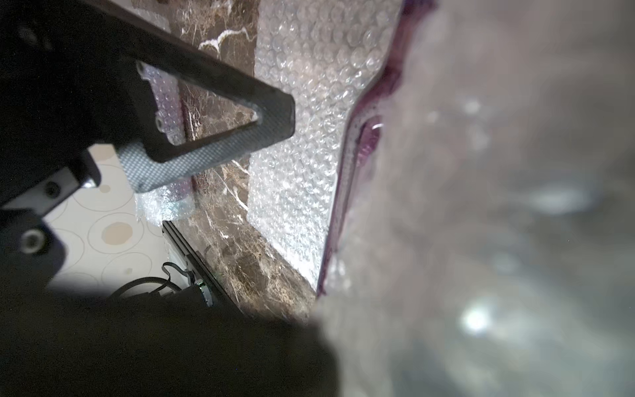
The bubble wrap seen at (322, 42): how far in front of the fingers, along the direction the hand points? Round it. about 11 centimeters
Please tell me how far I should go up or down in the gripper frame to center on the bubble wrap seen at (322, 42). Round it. up by 11 centimeters
